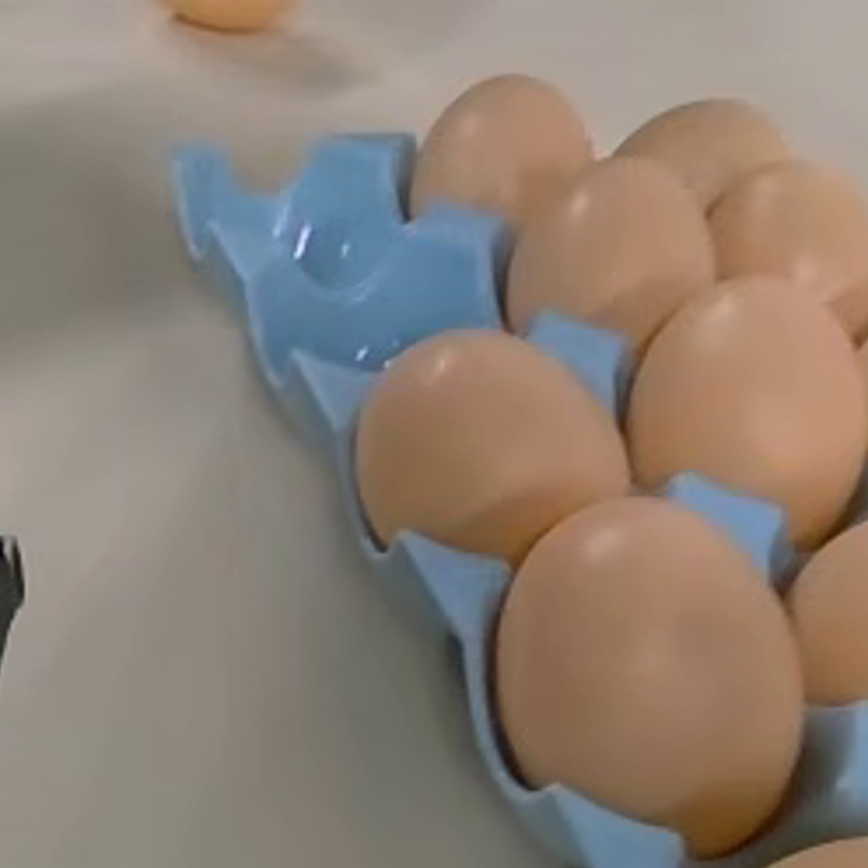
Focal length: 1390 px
Question: Ignore everything else; how wide is the tan egg at [642, 663]? Roughly is fine. Don't use digits.
Answer: Forty-five millimetres.

Question: i need the depth for the tan egg at [642, 663]
Roughly is fine. Don't use digits.
Answer: One hundred ninety millimetres.

